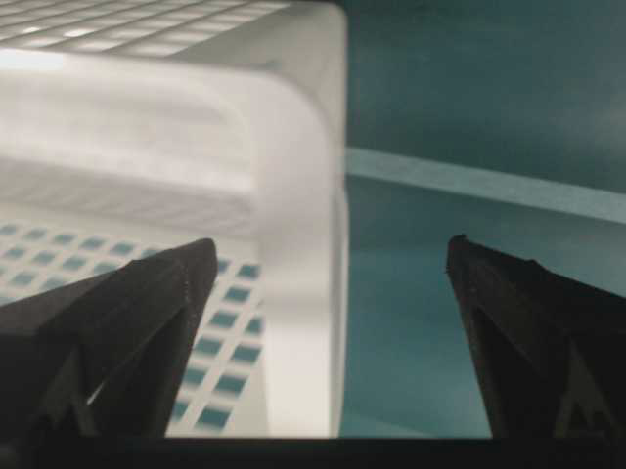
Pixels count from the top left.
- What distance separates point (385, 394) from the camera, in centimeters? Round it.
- From the lens, point (385, 394) is about 31 cm away.
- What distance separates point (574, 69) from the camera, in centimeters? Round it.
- From the lens, point (574, 69) is about 21 cm away.
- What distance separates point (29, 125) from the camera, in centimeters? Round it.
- From the lens, point (29, 125) is about 27 cm away.
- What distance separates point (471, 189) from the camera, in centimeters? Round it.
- From the lens, point (471, 189) is about 24 cm away.
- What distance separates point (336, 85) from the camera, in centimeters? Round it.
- From the lens, point (336, 85) is about 22 cm away.
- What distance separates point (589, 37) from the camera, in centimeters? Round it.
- From the lens, point (589, 37) is about 20 cm away.
